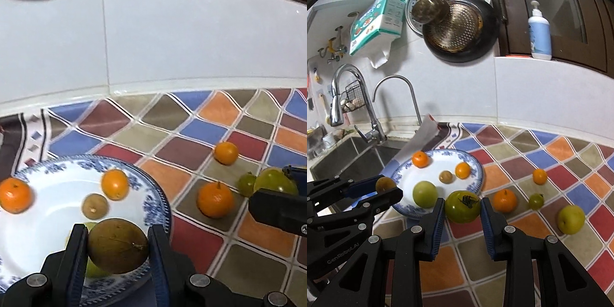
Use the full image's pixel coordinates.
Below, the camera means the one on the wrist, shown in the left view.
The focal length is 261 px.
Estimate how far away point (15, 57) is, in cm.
38.1
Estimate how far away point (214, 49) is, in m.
0.436
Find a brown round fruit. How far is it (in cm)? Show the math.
Position in the image: (117, 245)
Edge pixels: (116, 218), (119, 274)
Apparent size = √((119 - 116)² + (274 - 218)²) = 56 px
Physical size ≈ 2.4 cm
Distance = focal length × physical size / apparent size = 261 × 2.4 / 56 = 11.2 cm
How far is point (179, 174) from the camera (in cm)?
33.7
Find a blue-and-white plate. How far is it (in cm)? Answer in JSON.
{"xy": [53, 200], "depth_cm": 30.6}
